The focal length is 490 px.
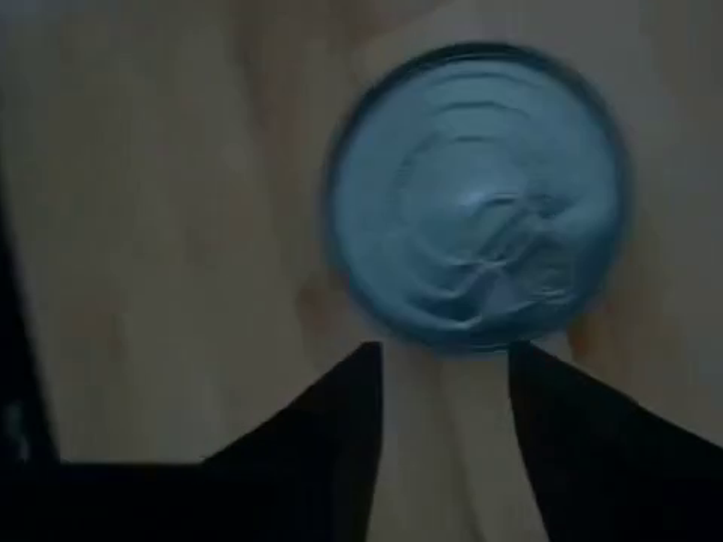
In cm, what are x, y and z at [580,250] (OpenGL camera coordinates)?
(6.0, 0.6, -12.8)

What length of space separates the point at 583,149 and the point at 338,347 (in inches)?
4.29

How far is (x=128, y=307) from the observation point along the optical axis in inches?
8.94

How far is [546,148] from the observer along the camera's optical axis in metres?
0.132

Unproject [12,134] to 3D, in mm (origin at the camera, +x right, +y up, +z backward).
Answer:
(-174, 68, -257)

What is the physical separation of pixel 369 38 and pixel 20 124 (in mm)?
188

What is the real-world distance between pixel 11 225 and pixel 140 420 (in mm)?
123

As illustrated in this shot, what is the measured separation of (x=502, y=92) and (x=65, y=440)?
0.250 meters

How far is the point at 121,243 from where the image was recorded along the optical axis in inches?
9.00

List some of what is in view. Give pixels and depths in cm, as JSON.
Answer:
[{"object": "teal tin", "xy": [476, 196], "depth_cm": 13.6}]

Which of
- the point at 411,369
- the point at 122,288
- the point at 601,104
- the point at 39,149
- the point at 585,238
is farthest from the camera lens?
the point at 39,149

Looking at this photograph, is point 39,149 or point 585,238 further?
point 39,149

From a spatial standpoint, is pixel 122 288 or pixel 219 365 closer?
pixel 219 365

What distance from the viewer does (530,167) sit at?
13.2cm

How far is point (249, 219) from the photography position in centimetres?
20.1

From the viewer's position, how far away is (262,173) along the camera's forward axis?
7.81 inches

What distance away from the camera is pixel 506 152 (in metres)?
0.134

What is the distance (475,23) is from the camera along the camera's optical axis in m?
0.164
